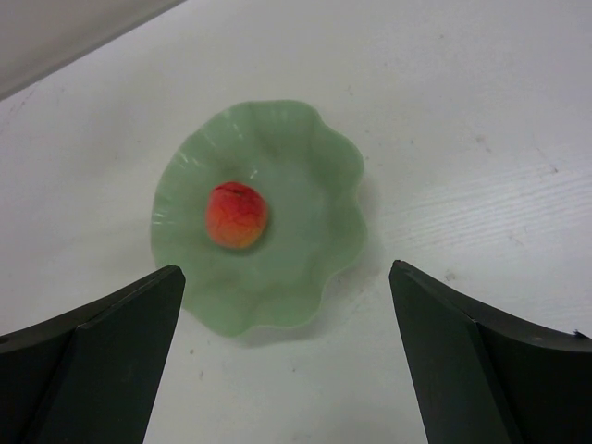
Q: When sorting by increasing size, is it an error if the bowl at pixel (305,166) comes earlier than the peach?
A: Yes
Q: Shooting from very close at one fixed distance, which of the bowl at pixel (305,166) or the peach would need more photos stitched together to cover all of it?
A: The bowl
